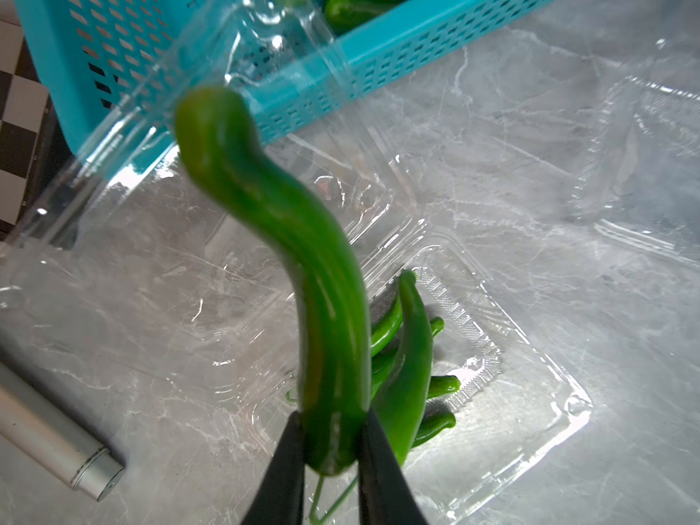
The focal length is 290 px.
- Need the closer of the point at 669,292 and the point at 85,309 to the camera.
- the point at 669,292
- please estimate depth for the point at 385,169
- 9.0 inches
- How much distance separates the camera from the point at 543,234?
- 8.7 inches
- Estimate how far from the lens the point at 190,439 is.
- 9.7 inches
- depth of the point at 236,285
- 9.5 inches
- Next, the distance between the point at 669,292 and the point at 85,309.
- 18.1 inches
